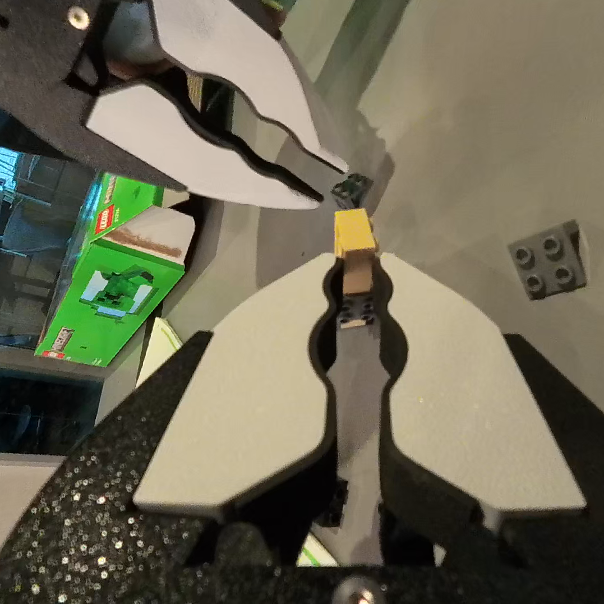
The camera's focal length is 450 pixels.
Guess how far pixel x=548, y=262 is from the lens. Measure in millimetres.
About 111 mm.
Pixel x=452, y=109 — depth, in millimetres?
About 167 mm.
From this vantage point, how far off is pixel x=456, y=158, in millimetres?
About 158 mm.
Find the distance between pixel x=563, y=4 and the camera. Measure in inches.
About 5.2 in.
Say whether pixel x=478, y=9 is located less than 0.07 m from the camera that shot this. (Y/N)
N.
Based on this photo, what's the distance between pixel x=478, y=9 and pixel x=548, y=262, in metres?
About 0.120 m.
